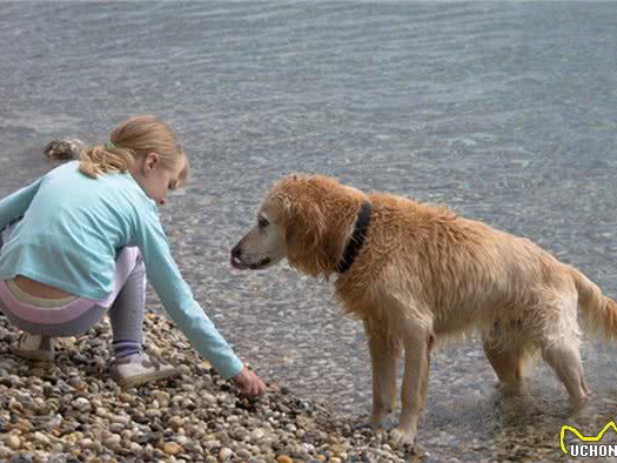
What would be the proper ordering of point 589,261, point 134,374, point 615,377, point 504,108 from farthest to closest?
point 504,108 → point 589,261 → point 615,377 → point 134,374

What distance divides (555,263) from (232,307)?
9.31ft

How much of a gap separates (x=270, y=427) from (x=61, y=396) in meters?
1.08

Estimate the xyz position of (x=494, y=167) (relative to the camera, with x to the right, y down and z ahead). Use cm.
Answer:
(185, -64, 1151)

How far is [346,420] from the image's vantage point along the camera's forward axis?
265 inches

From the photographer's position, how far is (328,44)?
17.5m

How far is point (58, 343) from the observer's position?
636 cm

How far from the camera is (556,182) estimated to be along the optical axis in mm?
11007

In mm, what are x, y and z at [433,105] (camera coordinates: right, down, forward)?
(1499, -1520, 13913)

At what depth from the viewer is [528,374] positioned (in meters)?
7.16

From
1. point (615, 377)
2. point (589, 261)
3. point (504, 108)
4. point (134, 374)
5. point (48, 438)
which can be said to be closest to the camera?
point (48, 438)

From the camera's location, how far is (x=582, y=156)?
11.7 metres

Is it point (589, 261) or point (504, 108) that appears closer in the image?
point (589, 261)

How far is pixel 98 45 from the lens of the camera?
18736mm

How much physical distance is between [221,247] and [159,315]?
1.68 meters

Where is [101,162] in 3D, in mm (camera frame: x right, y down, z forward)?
(-1042, -346, 5825)

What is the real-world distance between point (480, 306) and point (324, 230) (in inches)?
38.8

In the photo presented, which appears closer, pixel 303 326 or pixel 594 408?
pixel 594 408

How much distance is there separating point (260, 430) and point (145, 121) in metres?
1.68

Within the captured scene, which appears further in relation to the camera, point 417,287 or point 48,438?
point 417,287

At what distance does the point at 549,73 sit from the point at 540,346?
914 cm

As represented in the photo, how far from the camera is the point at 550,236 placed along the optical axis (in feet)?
31.5

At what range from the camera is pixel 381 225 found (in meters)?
6.26
